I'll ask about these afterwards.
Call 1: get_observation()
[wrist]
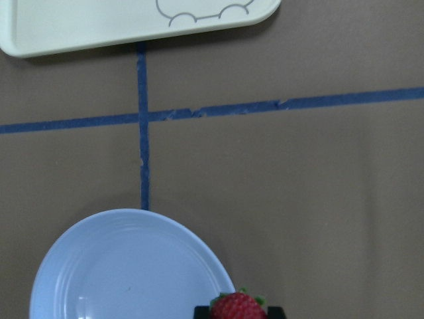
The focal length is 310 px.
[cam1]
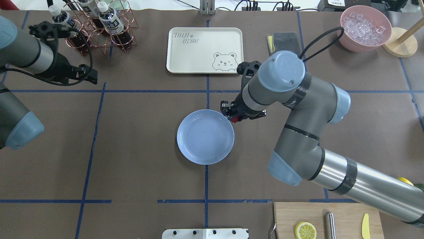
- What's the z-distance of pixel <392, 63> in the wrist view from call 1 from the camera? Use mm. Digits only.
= 259
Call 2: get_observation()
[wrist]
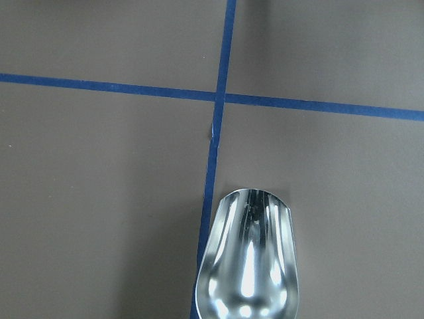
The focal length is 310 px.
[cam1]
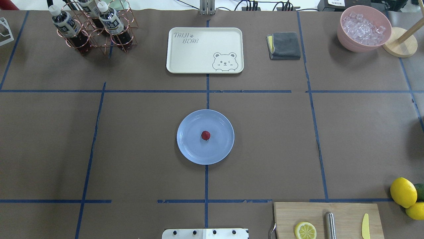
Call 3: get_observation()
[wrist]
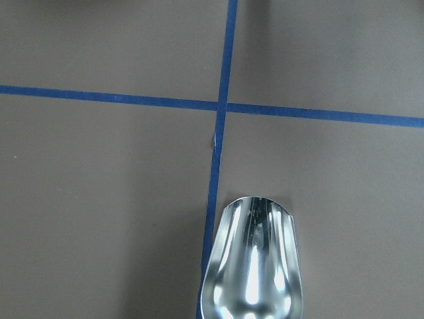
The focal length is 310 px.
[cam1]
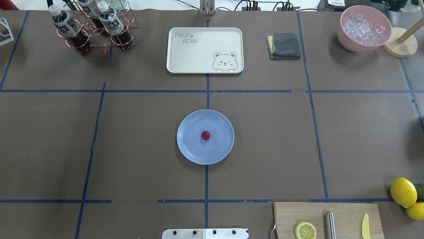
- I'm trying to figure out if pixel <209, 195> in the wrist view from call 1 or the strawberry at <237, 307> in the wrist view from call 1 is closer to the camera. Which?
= strawberry at <237, 307> in the wrist view from call 1
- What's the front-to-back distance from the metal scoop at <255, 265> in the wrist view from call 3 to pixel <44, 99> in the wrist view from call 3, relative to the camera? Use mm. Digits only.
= 50
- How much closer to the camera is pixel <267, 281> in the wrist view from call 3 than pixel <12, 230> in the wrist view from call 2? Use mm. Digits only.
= 51
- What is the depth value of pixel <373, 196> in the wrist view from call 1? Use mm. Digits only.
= 256
